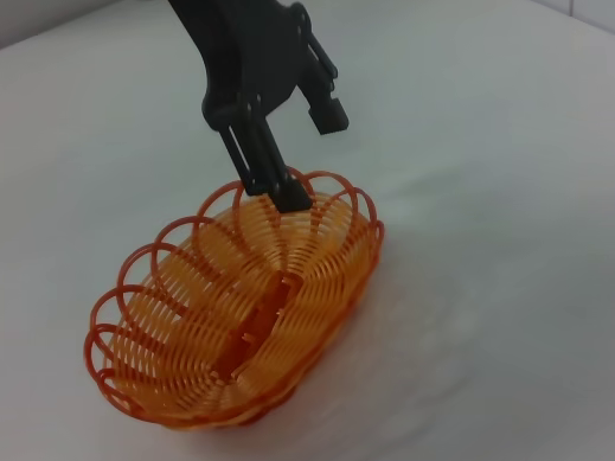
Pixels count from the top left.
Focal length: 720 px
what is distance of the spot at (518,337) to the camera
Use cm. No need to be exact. I'd estimate 34 centimeters.
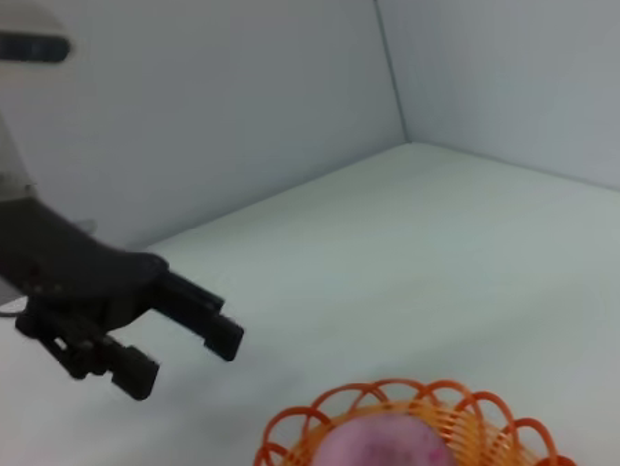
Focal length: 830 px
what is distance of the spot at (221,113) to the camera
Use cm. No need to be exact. I'd estimate 83 centimeters.
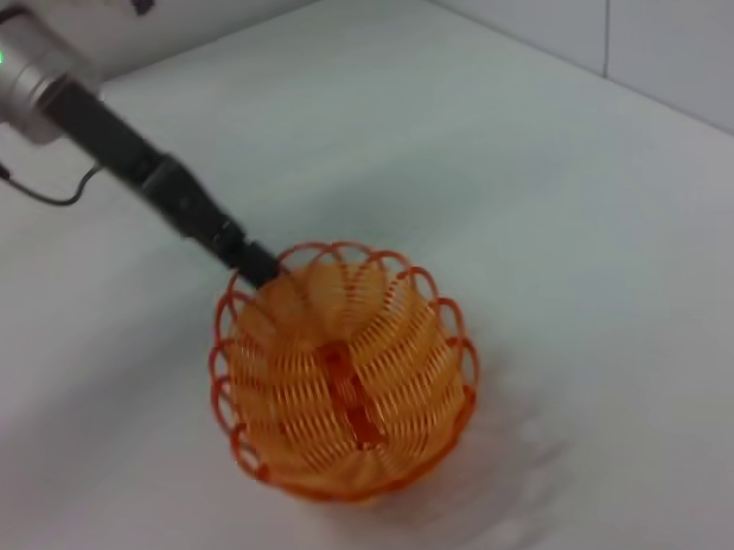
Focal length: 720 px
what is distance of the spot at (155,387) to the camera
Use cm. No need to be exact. I'd estimate 41 centimeters.
